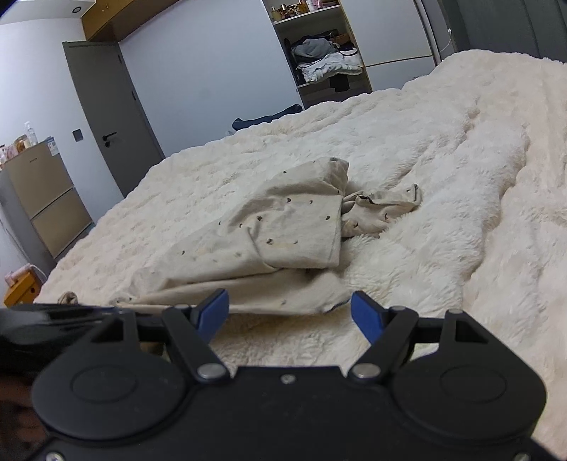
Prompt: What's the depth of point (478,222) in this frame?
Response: 24.0 centimetres

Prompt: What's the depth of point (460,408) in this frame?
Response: 3.9 centimetres

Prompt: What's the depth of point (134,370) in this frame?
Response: 5.1 centimetres

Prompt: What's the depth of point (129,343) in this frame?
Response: 6.3 centimetres

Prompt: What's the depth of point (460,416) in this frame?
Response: 3.7 centimetres

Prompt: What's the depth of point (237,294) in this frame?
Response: 22.2 centimetres

